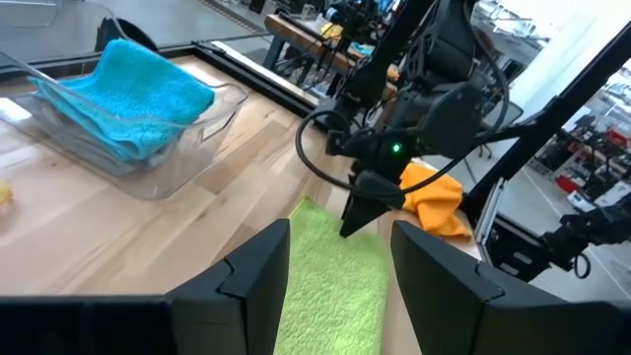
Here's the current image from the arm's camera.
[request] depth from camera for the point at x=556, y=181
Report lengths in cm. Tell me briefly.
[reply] 534.1 cm or so.
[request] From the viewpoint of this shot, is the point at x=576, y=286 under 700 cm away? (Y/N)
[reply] Y
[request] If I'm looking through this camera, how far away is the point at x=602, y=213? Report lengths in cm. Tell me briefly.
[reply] I'd estimate 69.5 cm.
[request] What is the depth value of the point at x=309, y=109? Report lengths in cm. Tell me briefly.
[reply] I'd say 75.4 cm.
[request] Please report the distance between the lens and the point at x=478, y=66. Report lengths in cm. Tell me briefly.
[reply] 39.0 cm, roughly.
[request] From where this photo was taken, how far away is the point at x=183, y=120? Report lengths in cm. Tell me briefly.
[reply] It's about 38.5 cm away.
